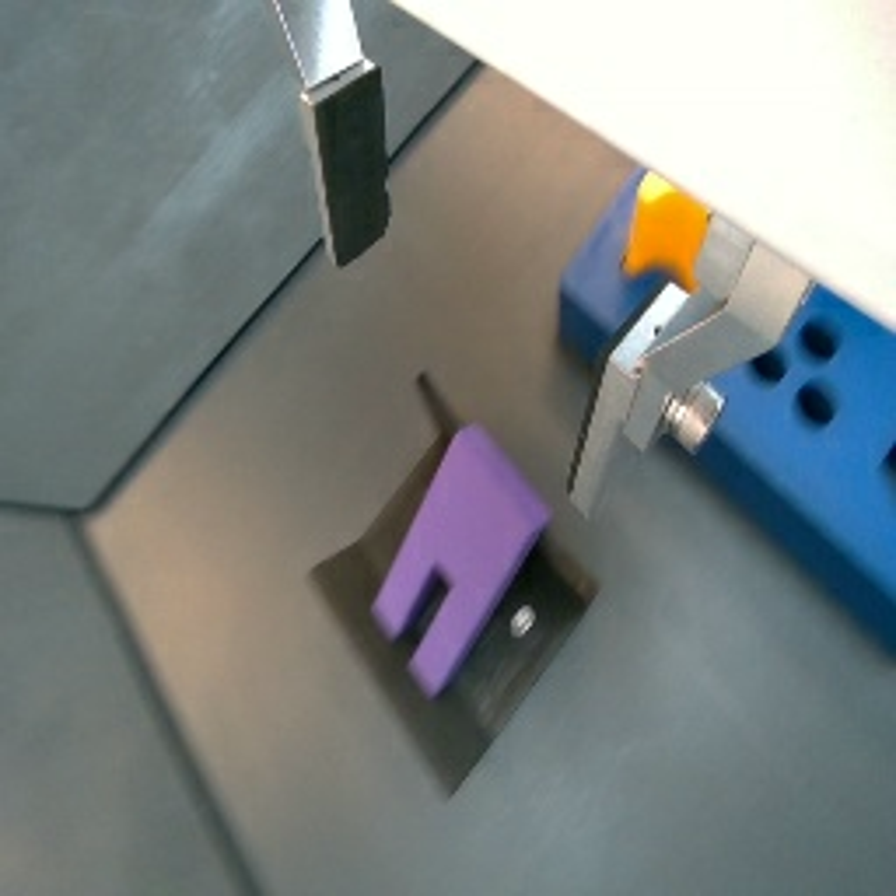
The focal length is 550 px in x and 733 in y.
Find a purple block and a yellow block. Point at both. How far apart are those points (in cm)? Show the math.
Purple block: at (477, 519), depth ≈ 26.6 cm
Yellow block: at (666, 232), depth ≈ 28.0 cm
Offset in the image plane ≈ 14.8 cm
Depth offset = 28.0 - 26.6 = 1.4 cm
Straight-line distance = √(offset in the image plane² + depth offset²) = √(14.8² + 1.4²) = 14.9 cm
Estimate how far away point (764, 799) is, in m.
0.278
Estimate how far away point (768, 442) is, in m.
0.270
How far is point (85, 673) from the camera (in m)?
0.336
